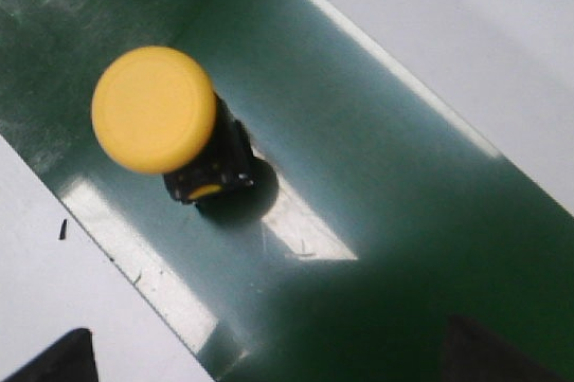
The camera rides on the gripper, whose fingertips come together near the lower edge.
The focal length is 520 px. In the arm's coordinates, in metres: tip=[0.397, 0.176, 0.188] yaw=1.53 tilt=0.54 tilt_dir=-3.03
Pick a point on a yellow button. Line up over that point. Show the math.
Yellow button: pixel (154, 105)
Going straight down, the gripper lands at: (298, 339)
Gap right in the picture ≈ -0.033 m
Gap up in the picture ≈ 0.068 m
Picture right, in the arm's axes = (cos(yaw), sin(yaw)) = (cos(1.53), sin(1.53)) = (0.041, 0.999)
Picture up, in the arm's axes = (-sin(yaw), cos(yaw)) = (-0.999, 0.041)
Move = gap right * picture right + gap up * picture up = -0.033 * (0.041, 0.999) + 0.068 * (-0.999, 0.041) = (-0.069, -0.030) m
Goal = tip + move = (0.397, 0.176) + (-0.069, -0.030) = (0.328, 0.146) m
Distance to move = sqrt((-0.069)^2 + (-0.030)^2) = 0.075 m
Lined up to begin with (within 0.02 m)? 0.075 >= 0.02, so no
